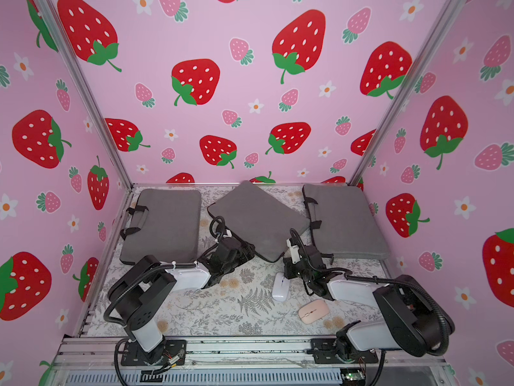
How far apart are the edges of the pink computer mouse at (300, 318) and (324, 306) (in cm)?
10.4
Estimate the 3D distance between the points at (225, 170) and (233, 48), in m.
0.53
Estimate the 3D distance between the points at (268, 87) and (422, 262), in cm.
84.3
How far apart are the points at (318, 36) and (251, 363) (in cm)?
108.0
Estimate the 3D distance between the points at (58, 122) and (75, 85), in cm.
18.6
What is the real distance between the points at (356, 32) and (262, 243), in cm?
80.3
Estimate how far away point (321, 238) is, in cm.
100.6
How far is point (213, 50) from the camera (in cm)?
80.8
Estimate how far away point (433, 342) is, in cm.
42.8
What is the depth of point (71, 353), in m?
0.77
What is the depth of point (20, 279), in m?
0.62
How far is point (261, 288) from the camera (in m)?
0.89
